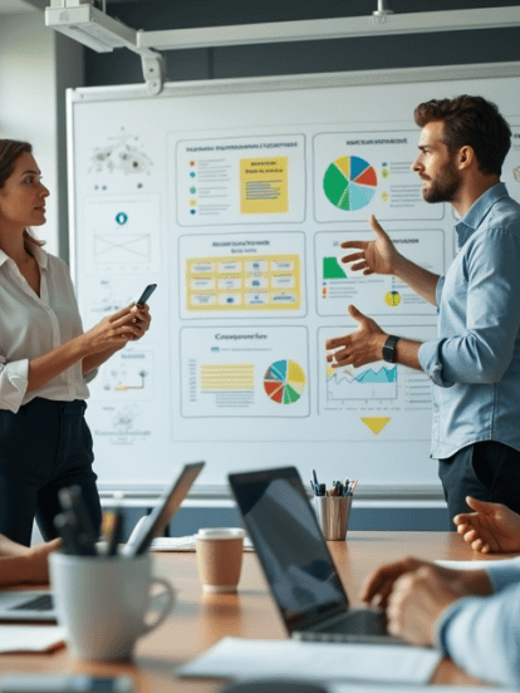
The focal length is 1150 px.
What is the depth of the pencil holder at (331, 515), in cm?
230.1
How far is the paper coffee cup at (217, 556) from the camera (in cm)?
177.1
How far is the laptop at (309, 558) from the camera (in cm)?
149.8
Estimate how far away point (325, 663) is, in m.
1.237
